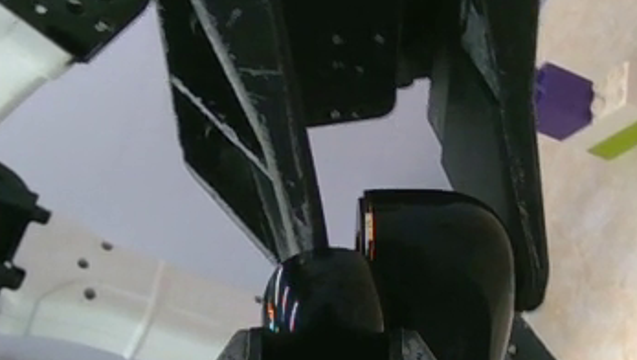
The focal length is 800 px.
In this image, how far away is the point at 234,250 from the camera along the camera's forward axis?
2.719 feet

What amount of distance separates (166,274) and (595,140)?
0.29 m

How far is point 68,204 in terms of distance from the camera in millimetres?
794

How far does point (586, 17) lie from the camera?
0.65 metres

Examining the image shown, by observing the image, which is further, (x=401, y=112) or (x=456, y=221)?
(x=401, y=112)

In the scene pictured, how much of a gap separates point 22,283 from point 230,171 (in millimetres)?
299

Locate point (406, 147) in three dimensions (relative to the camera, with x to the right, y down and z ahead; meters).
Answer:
(0.092, -0.032, 0.825)

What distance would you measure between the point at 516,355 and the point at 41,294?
0.34 meters

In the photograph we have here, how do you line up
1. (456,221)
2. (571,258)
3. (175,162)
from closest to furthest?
(456,221) → (571,258) → (175,162)

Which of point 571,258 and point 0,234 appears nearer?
point 0,234

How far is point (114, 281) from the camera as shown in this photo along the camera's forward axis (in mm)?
474

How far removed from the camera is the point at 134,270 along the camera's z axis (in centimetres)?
48.4

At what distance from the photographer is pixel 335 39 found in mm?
202

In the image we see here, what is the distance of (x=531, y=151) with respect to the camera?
16.4 centimetres

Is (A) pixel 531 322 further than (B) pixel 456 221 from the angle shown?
Yes

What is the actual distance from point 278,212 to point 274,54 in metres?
0.04

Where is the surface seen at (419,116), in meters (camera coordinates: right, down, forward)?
(0.104, -0.064, 0.817)

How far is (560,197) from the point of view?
585 mm

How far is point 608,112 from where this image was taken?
493mm

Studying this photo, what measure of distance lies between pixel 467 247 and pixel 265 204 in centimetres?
5.9

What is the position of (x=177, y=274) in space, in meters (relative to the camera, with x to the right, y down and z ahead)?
(-0.087, 0.059, 0.496)

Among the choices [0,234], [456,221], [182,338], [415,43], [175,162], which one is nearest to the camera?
[456,221]
